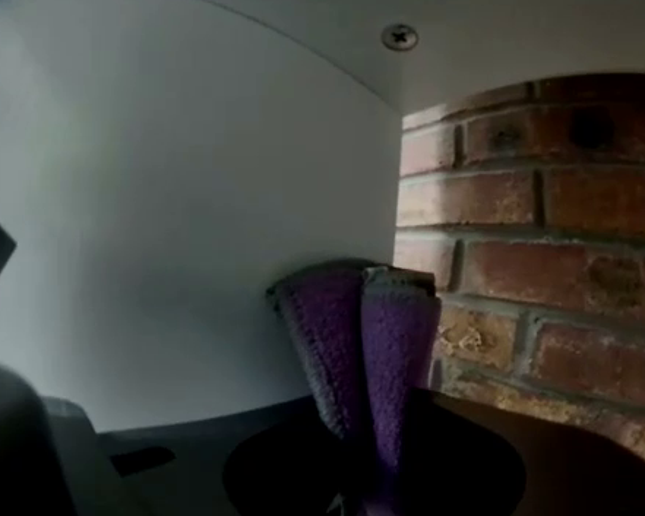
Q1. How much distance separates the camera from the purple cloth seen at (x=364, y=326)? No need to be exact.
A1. 8cm.

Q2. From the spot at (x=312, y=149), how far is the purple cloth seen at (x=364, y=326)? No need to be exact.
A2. It comes to 8cm.

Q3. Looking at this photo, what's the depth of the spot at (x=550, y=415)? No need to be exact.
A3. 8cm from the camera.

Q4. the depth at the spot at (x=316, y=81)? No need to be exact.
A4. Depth: 9cm.

